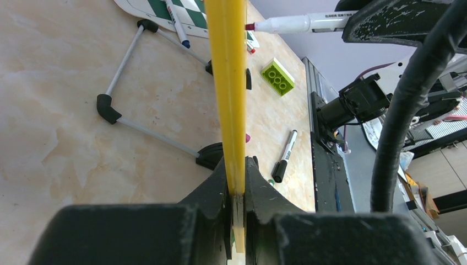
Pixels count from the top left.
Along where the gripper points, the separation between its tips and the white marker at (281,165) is 4.0 inches.
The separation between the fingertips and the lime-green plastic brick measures 13.8 inches.
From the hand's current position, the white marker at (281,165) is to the right.
